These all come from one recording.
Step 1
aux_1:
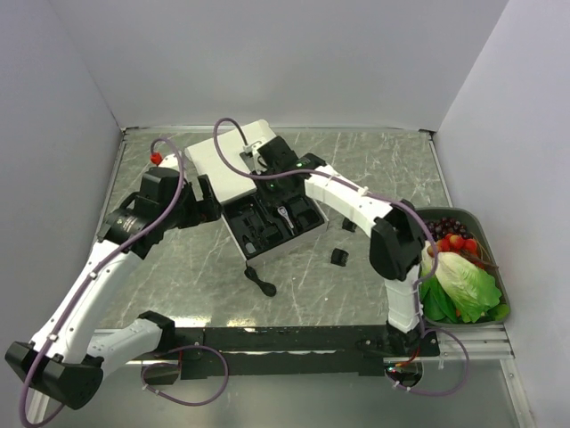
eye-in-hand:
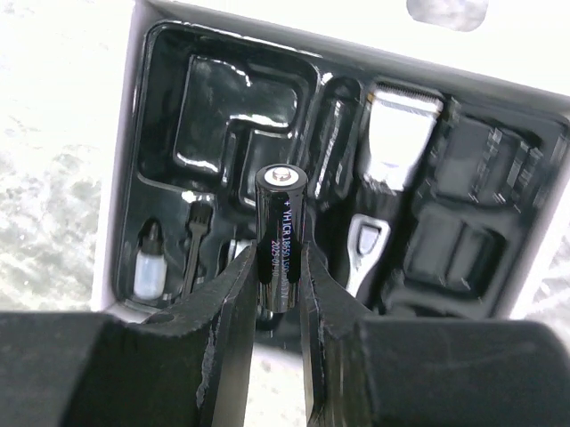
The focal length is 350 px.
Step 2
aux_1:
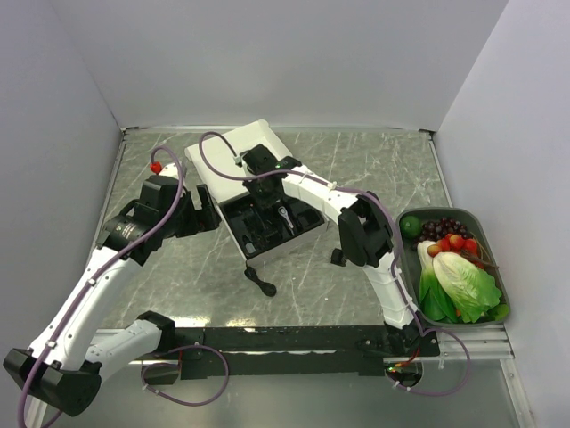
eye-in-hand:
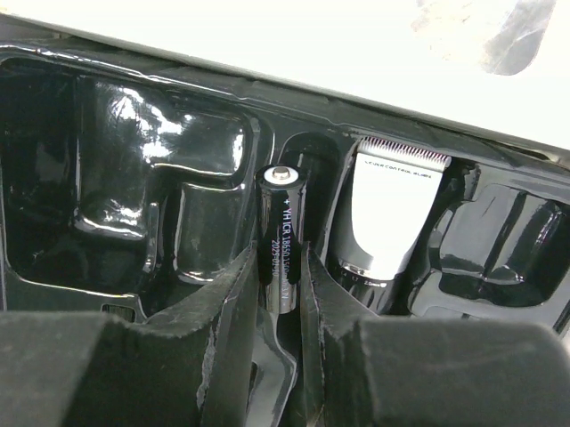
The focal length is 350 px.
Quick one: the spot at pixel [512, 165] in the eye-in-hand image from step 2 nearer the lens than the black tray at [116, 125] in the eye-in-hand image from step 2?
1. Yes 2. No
1.
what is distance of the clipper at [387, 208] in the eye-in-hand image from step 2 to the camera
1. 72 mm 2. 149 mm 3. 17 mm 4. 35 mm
2.
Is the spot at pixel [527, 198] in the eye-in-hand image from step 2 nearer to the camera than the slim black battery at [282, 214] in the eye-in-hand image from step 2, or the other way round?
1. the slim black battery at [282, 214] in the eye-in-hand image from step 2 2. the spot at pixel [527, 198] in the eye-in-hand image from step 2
1.
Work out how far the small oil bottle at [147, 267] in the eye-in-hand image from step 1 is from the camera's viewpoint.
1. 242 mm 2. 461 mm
1.
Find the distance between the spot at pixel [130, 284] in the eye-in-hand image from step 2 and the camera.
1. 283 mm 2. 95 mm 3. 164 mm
3.
